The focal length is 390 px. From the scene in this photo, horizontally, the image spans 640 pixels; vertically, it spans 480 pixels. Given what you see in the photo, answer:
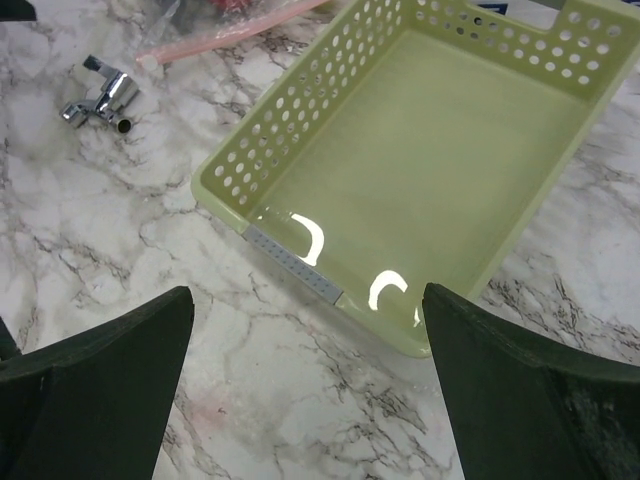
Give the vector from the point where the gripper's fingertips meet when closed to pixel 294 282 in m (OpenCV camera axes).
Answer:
(-0.018, 0.015, 0.185)

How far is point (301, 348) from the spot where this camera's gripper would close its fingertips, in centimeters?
17.7

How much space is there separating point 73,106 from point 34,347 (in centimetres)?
25.7

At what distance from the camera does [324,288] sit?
0.241 metres

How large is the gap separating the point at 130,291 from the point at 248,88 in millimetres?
239

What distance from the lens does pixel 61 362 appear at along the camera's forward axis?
0.078 meters

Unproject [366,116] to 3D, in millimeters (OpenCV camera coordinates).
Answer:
(42, -121, 376)

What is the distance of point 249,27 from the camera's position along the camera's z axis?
43.6 centimetres

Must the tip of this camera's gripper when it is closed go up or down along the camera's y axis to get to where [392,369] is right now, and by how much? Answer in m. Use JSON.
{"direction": "down", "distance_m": 0.077}

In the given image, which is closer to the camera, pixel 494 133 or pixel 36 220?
pixel 494 133

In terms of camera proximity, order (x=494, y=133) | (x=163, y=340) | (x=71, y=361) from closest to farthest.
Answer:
(x=71, y=361), (x=163, y=340), (x=494, y=133)

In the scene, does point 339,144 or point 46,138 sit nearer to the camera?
point 339,144

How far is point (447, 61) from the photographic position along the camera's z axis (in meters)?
0.384

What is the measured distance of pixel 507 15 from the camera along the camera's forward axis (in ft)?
1.159

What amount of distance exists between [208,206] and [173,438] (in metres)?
0.185

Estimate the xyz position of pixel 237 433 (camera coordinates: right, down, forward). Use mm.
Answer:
(-65, 146, 299)

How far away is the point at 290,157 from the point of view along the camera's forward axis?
0.365m

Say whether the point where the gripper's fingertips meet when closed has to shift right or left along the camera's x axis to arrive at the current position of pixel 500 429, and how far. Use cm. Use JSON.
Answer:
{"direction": "right", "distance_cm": 4.5}

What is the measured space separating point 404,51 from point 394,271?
9.11 inches

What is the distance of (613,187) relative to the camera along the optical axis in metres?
0.317

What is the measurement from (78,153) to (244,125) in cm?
24.7

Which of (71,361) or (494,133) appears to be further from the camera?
(494,133)

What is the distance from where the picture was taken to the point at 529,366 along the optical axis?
7.2 cm

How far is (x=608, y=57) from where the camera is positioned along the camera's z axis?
301 millimetres

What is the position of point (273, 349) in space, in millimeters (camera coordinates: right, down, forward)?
(-40, 87, 317)

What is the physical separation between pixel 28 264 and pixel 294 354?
289mm

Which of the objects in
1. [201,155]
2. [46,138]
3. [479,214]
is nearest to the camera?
[479,214]
